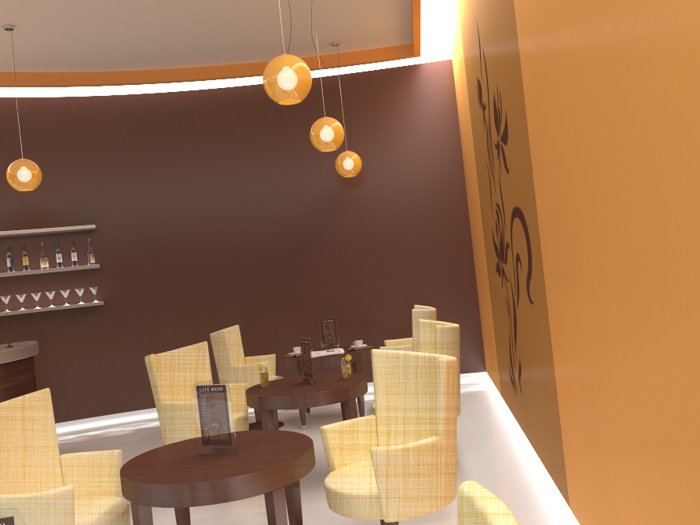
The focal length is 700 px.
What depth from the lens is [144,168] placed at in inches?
322

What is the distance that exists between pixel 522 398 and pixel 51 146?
19.4ft

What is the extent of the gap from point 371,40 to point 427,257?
2562mm

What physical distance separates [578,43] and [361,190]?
19.4 ft

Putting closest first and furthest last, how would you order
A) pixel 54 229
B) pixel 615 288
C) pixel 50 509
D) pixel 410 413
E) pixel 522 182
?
pixel 615 288, pixel 50 509, pixel 410 413, pixel 522 182, pixel 54 229

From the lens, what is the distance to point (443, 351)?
15.5ft

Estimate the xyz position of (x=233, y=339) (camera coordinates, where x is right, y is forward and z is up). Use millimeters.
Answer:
(-1203, 7169, -792)

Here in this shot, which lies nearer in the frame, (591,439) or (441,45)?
(591,439)

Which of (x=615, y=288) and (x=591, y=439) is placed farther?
(x=591, y=439)

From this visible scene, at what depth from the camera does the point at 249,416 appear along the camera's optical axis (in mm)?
7529

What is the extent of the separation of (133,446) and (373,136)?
438 centimetres

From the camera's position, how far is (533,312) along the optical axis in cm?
415

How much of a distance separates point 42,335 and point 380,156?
14.4 ft

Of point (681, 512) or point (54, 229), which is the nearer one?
point (681, 512)

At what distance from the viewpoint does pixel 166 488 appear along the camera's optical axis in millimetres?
2748

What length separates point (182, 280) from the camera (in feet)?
27.0

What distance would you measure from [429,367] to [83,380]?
5.63 meters

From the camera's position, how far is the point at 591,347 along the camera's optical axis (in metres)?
2.76

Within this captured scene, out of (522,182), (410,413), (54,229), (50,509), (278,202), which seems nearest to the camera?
(50,509)

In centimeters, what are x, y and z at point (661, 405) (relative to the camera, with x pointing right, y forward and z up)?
(88, 197, -40)

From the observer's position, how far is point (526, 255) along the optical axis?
4.16m

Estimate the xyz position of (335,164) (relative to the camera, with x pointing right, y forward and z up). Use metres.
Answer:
(-0.16, 7.75, 1.09)

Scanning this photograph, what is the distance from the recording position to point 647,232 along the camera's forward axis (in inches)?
76.2
